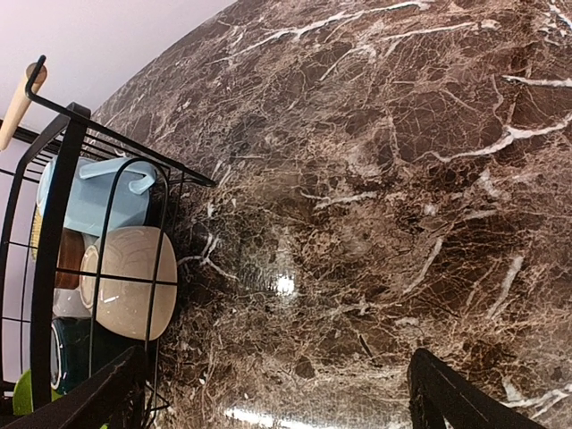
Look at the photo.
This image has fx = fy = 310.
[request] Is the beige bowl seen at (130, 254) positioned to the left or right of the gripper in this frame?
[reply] left
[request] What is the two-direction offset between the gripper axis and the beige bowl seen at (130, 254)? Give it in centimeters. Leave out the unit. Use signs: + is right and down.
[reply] [-12.9, 4.8]
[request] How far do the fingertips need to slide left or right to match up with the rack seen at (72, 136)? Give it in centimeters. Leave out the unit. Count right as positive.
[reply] -13.5
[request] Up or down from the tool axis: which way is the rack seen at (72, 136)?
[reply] up
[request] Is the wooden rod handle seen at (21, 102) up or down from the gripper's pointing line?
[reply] up
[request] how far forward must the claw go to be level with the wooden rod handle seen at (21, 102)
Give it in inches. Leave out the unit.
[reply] 5.2
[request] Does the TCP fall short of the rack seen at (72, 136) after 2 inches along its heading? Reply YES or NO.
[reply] YES
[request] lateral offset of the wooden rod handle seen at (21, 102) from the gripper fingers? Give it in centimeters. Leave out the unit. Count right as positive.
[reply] -20.5
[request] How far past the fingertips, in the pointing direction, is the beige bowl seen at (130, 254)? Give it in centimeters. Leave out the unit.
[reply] 14.2
